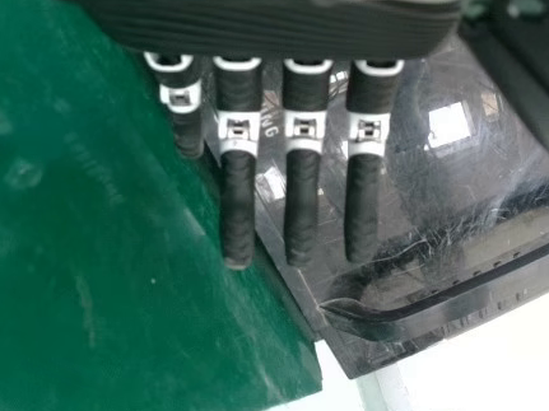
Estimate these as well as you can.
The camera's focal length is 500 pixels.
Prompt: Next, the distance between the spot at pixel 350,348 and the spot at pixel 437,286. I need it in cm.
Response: 8.2 centimetres

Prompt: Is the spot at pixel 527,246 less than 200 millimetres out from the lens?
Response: no

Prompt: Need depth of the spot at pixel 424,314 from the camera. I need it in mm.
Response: 312 millimetres

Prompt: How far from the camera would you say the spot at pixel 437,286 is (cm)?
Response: 30.9 centimetres

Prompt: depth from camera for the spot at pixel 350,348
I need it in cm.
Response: 35.1 centimetres

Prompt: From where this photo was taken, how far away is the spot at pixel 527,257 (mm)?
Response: 299 millimetres

